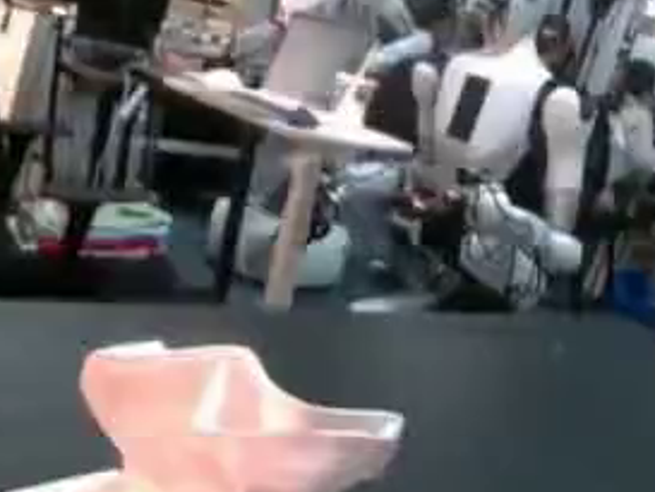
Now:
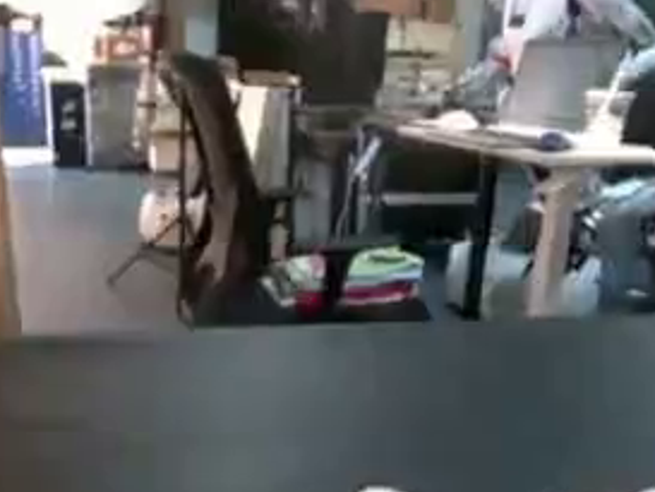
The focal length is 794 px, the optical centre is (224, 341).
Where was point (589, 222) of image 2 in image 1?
[333, 196]
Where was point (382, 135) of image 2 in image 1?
[148, 83]
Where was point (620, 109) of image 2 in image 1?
[363, 95]
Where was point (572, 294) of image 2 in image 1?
[315, 262]
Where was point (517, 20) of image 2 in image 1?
out of view
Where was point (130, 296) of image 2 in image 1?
out of view
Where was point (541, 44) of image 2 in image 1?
[307, 17]
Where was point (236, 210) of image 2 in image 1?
out of view
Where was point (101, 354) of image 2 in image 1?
out of view
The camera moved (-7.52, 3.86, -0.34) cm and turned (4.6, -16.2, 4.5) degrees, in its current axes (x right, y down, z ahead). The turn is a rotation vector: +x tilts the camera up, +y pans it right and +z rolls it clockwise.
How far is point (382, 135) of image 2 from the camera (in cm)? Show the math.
Same point in image 1: (148, 83)
Lens distortion: small
Corrected for the turn = (148, 83) rotated by (-4.6, 16.2, -4.5) degrees = (356, 148)
Parallax in x = 356 - 382 = -26 px
Pixels from centre = 356 - 224 = 132 px
Depth = (focal length × move right - pixels from centre × move ahead) / parallax = (794 × (-7.52) - 132 × (-0.34)) / (-26) = (-5970.88 - (-44.88)) / (-26) = -5926 / (-26) = 227.9 cm
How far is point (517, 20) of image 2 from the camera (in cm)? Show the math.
Same point in image 1: out of view, so can't triangulate
Depth ≈ 297.5 cm
